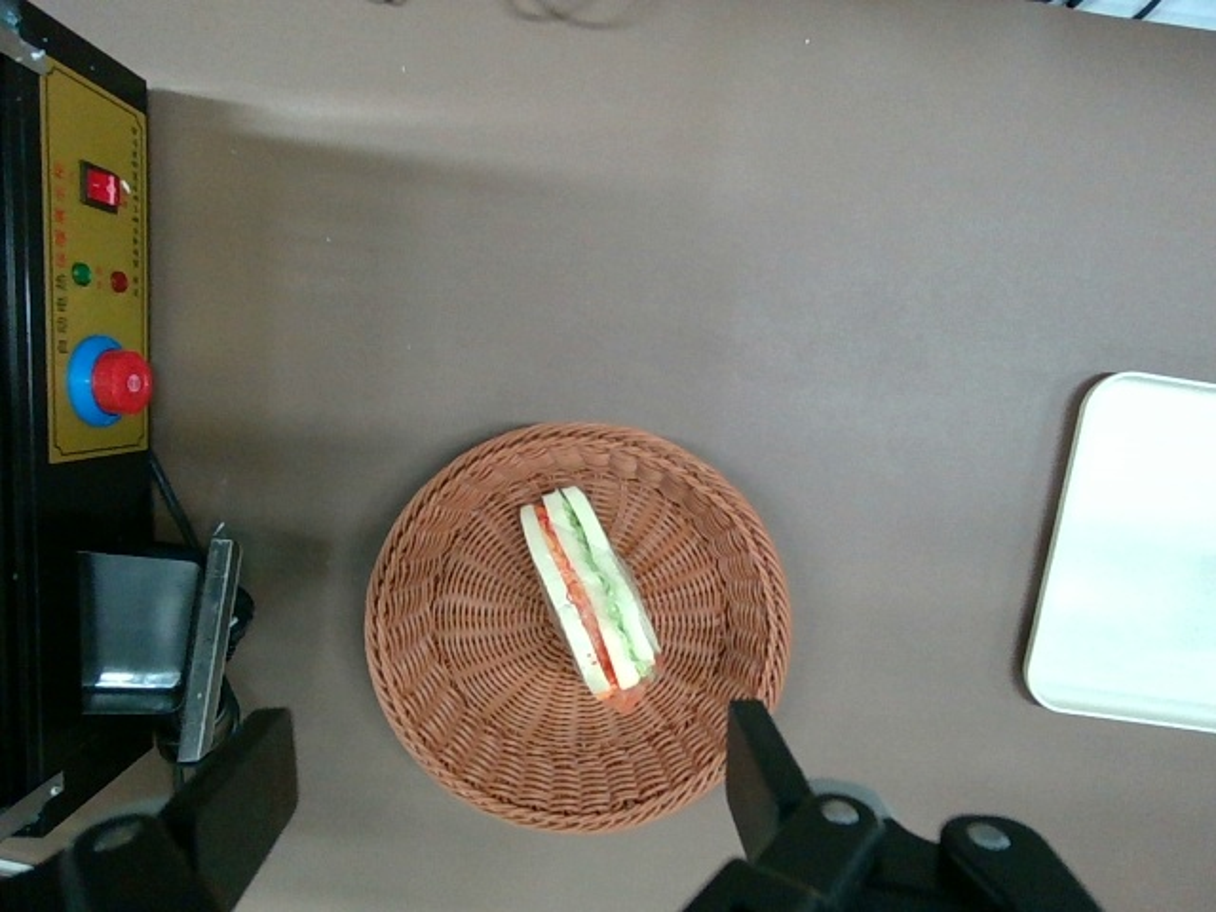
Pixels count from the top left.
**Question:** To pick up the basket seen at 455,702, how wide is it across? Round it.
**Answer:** ~0.29m

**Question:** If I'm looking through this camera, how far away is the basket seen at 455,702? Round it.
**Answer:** ~0.55m

